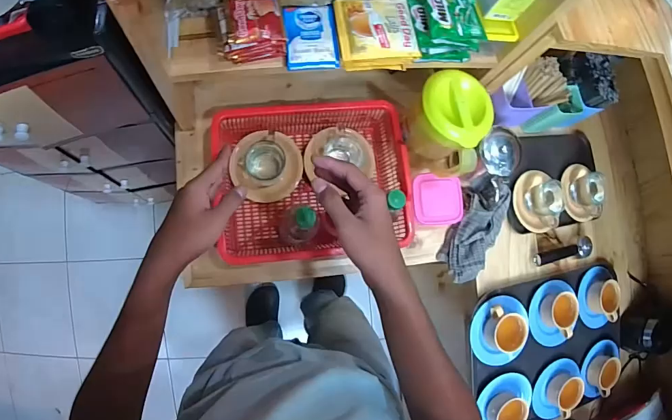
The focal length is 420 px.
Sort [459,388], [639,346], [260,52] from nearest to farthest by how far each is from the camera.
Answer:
[459,388] < [260,52] < [639,346]

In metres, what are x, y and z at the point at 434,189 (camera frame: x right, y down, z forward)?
(0.184, -0.037, 0.766)

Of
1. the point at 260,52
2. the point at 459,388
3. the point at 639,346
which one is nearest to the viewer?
the point at 459,388

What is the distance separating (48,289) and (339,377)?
57.01 inches

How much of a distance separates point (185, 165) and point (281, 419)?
1.845 ft

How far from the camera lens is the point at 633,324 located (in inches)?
32.89

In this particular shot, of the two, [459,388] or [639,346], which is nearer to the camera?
[459,388]

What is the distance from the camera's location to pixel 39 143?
0.59 meters

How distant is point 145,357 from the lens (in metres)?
0.41

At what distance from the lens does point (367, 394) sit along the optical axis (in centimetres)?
46.3

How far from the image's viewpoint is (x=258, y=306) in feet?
4.83

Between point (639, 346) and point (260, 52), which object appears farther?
point (639, 346)

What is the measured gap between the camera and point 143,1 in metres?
0.40

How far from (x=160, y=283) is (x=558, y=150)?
2.960 feet

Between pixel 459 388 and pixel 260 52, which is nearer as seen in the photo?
pixel 459 388

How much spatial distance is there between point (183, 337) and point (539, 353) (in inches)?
46.99

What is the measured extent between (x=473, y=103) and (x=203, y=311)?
46.75 inches

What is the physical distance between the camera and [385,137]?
81.4cm

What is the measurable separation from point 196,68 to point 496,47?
1.565 ft

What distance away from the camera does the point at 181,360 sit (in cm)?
145.0

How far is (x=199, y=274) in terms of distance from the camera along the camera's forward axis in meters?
0.76

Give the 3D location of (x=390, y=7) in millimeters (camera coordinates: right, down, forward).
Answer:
(84, -291, 551)

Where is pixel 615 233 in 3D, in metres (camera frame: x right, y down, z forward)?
(0.746, 0.074, 0.931)
